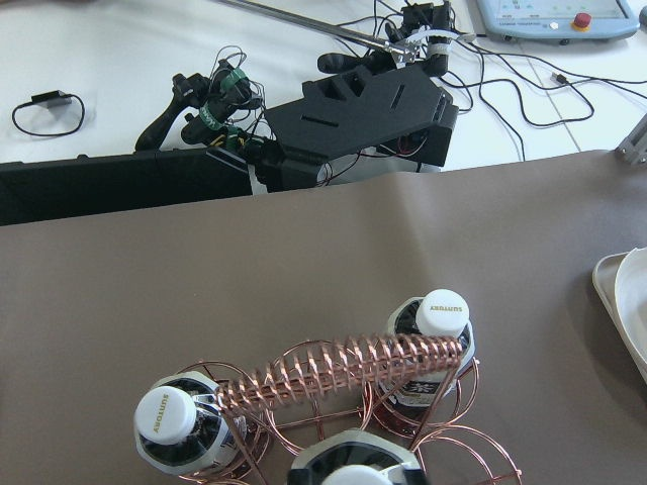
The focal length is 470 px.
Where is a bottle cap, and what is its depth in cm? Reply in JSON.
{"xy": [165, 413], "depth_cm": 26.2}
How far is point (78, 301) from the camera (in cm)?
52.4
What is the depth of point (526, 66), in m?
0.893
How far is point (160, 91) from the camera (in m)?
0.829
